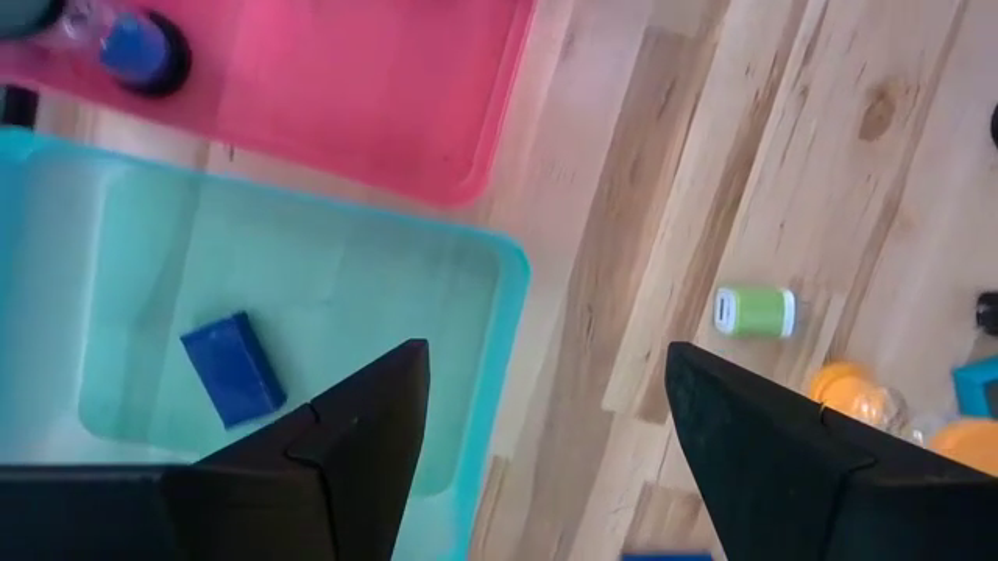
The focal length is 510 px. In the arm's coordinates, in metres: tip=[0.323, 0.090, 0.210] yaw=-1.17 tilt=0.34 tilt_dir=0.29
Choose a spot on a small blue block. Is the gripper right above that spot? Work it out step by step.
Small blue block: pixel (231, 368)
Where the gripper would land: (506, 313)
Gap right in the picture ≈ -0.159 m
Gap up in the picture ≈ -0.030 m
Picture right, in the arm's axes = (cos(yaw), sin(yaw)) = (cos(-1.17), sin(-1.17)) = (0.390, -0.921)
Picture up, in the arm's axes = (-sin(yaw), cos(yaw)) = (0.921, 0.390)
Move = gap right * picture right + gap up * picture up = -0.159 * (0.390, -0.921) + (-0.030) * (0.921, 0.390) = (-0.090, 0.135) m
New position = tip + move = (0.323, 0.090) + (-0.090, 0.135) = (0.233, 0.225) m
Length of the move = sqrt((-0.090)^2 + 0.135^2) = 0.162 m
Lined up (within 0.02 m)? 0.162 >= 0.02, so no
